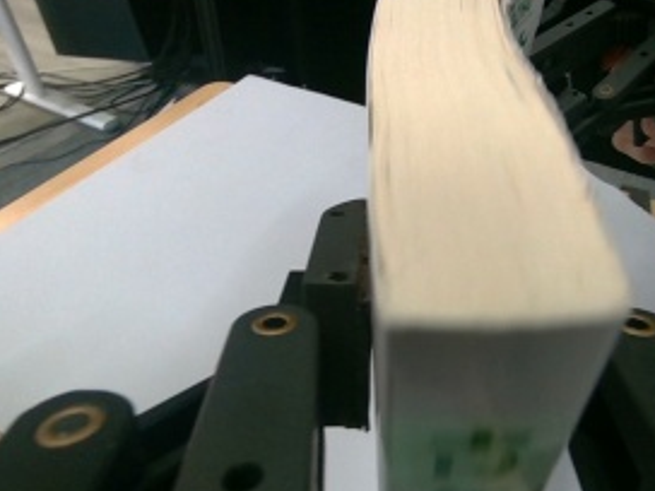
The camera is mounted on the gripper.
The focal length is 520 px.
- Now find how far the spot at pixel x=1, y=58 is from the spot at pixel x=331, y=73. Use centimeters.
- 144.9 cm
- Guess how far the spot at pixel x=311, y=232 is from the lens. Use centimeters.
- 43.4 cm
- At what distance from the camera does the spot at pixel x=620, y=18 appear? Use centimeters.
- 21.9 cm
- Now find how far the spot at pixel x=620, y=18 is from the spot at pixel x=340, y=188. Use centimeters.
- 28.5 cm
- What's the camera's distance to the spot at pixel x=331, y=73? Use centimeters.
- 167.2 cm
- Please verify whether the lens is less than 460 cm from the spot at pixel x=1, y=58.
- yep
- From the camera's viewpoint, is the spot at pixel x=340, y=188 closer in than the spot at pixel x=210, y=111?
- yep
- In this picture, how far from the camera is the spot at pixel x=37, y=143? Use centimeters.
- 179.3 cm
